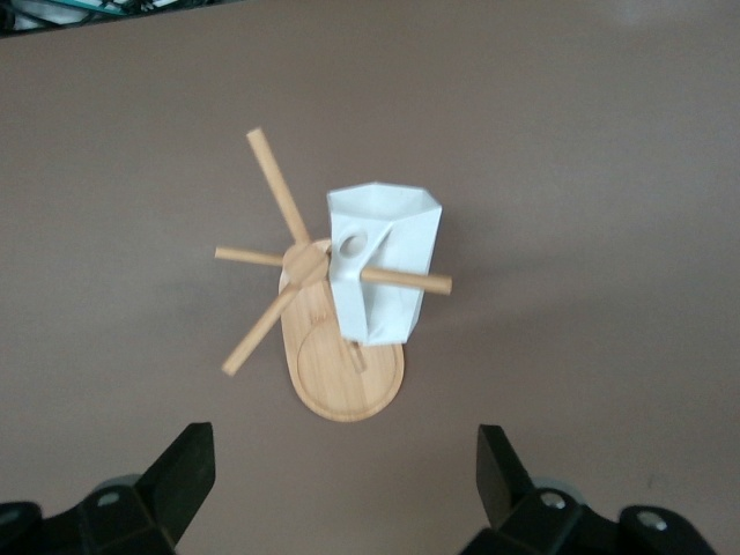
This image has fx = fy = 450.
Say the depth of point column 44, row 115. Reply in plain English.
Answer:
From the viewpoint of this photo, point column 44, row 115 is 51.5 cm away.
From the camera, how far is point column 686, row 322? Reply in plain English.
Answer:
From where the picture was taken, point column 686, row 322 is about 57.2 cm away.
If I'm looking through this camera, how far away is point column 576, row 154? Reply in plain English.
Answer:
The range from the camera to point column 576, row 154 is 55.8 cm.
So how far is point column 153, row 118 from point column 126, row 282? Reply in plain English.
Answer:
The estimated distance from point column 126, row 282 to point column 153, row 118 is 19.6 cm.
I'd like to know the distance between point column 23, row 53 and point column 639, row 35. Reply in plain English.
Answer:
Going straight from point column 23, row 53 to point column 639, row 35 covers 74.1 cm.
